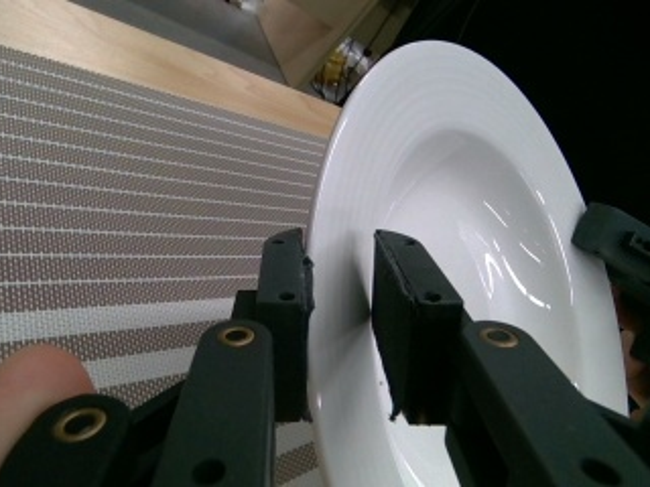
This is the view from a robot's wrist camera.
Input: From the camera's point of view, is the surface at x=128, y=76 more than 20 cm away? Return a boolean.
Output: True
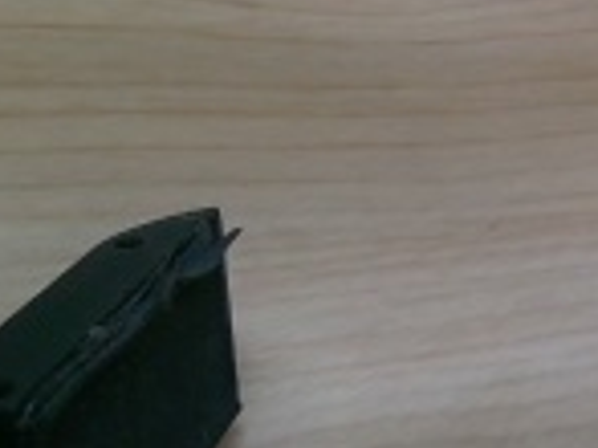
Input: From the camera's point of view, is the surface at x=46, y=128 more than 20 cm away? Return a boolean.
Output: False
